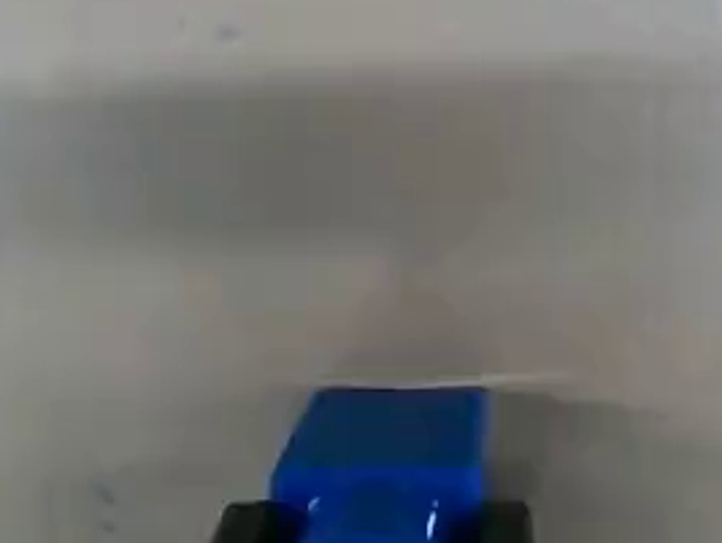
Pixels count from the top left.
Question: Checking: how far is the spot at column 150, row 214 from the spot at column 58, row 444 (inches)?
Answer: 1.9 inches

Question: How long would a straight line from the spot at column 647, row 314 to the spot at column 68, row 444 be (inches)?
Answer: 4.4 inches

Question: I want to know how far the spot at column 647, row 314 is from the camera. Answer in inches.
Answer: 7.1 inches

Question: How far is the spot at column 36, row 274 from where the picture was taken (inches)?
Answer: 7.9 inches

